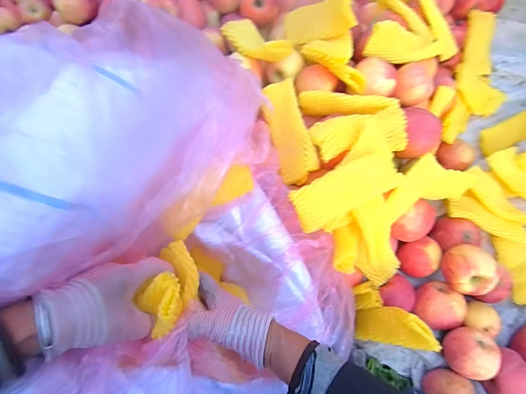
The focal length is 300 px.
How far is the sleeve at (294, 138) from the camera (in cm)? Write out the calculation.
Edge pixels: (274, 83), (303, 184)
Physical size ≈ 16.1 cm
Apparent size = √((303 - 274)² + (184 - 83)²) = 105 px
Depth = focal length × physical size / apparent size = 300 × 16.1 / 105 = 46.0 cm
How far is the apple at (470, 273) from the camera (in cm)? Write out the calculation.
Edge pixels: (441, 269), (498, 269)
Physical size ≈ 9.8 cm
Apparent size = 498 - 441 = 57 px
Depth = focal length × physical size / apparent size = 300 × 9.8 / 57 = 51.6 cm
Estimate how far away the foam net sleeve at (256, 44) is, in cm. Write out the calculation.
Edge pixels: (222, 24), (283, 58)
Physical size ≈ 12.6 cm
Apparent size = √((283 - 222)² + (58 - 24)²) = 70 px
Depth = focal length × physical size / apparent size = 300 × 12.6 / 70 = 54.0 cm
